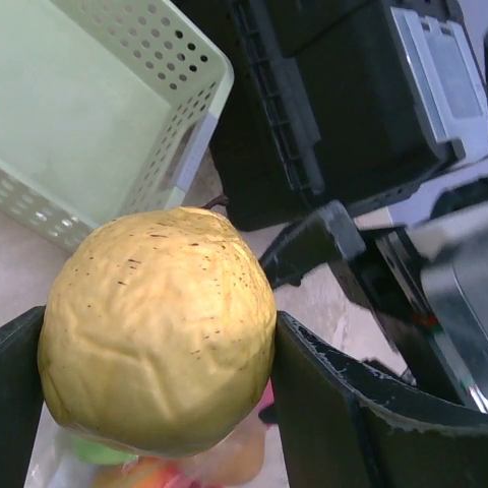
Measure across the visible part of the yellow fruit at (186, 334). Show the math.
Real size ≈ 6.4 cm
Endpoints: (47, 306), (272, 352)
Apparent size = √((272 - 47)² + (352 - 306)²) = 230 px
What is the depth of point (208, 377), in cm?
11.0
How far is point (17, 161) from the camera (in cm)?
33.9
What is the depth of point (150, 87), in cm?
43.0
